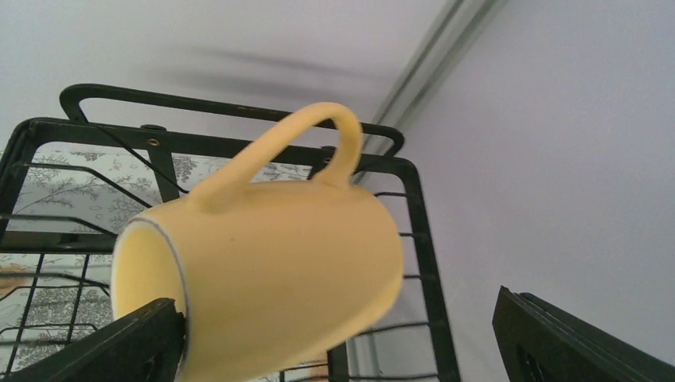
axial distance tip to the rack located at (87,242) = 17.6 cm
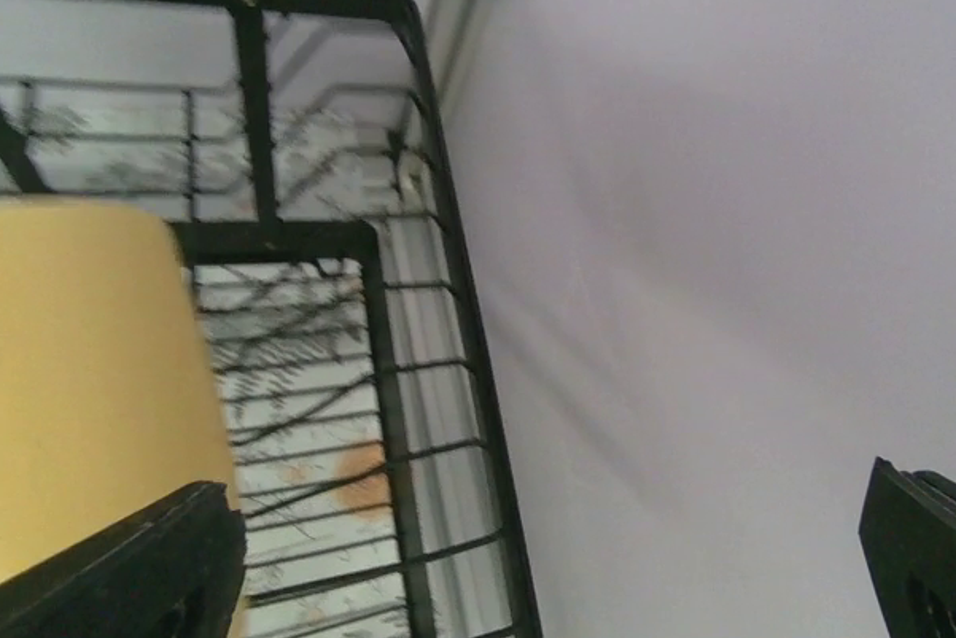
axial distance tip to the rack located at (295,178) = 37.7 cm
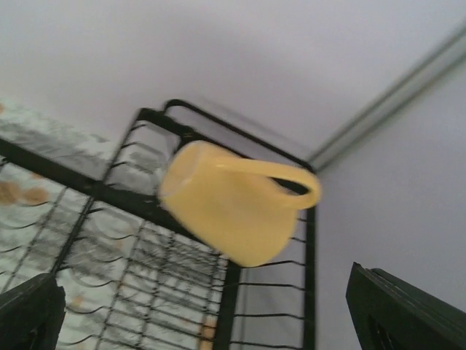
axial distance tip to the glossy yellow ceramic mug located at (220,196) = 13.9 cm
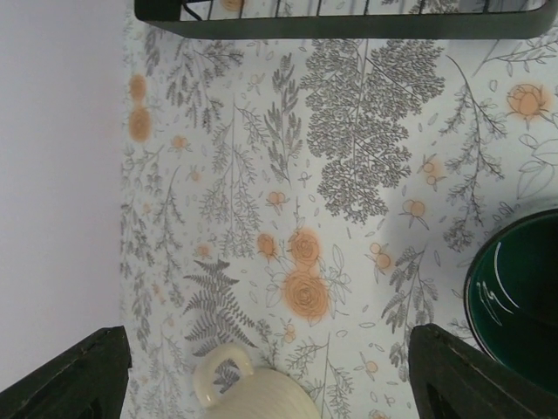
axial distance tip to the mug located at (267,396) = 15.1 cm
